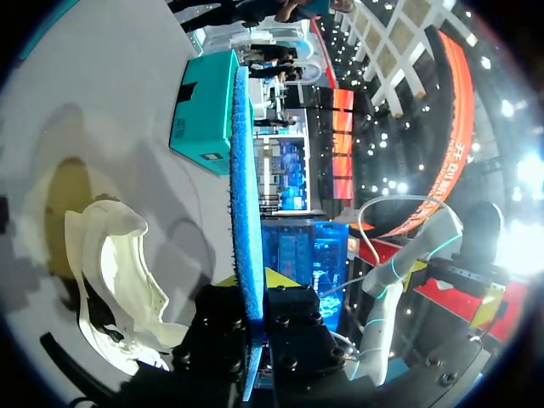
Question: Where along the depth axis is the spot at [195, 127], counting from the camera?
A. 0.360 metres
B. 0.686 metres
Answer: A.

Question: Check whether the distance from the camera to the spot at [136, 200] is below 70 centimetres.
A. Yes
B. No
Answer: A.

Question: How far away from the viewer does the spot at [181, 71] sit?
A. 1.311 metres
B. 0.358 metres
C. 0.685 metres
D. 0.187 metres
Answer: B.

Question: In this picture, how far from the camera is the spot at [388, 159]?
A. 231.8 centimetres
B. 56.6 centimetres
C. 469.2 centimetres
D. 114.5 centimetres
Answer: C.

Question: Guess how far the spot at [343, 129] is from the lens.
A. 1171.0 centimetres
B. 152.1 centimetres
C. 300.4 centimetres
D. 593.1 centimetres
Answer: D.

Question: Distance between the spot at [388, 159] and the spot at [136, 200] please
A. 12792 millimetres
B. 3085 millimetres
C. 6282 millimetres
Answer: C.

